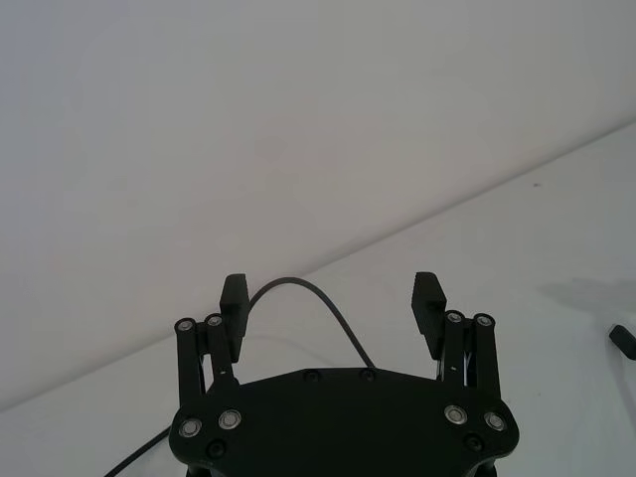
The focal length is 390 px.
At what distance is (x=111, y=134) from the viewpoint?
30.6 centimetres

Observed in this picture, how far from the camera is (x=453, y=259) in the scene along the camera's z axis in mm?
405

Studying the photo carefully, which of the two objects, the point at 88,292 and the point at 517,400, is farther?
the point at 88,292

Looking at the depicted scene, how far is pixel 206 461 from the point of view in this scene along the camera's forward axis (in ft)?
0.303

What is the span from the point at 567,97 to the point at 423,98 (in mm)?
247

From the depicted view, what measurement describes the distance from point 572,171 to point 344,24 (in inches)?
14.76

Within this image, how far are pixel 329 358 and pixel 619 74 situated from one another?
1.906 ft

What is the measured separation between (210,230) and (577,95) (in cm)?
52.4

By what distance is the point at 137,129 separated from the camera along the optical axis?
12.26 inches

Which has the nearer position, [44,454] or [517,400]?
[517,400]

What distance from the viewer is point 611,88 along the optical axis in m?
0.558

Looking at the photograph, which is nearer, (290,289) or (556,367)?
(556,367)

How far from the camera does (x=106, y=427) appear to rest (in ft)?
1.092

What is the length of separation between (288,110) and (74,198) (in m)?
0.197

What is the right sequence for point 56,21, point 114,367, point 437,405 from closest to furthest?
point 437,405 < point 56,21 < point 114,367

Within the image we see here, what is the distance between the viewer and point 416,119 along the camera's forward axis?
0.435 metres

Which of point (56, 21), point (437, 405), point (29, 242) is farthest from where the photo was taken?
point (29, 242)

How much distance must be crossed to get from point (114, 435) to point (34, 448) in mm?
71

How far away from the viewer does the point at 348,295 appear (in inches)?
15.61

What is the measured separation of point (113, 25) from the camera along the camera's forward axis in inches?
10.73

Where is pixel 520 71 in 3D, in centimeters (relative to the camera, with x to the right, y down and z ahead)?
(24.6, -20.5, 47.0)

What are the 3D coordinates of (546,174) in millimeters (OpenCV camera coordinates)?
(311, -89, 527)

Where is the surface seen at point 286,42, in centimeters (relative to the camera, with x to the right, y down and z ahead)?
(-2.6, -17.0, 33.5)
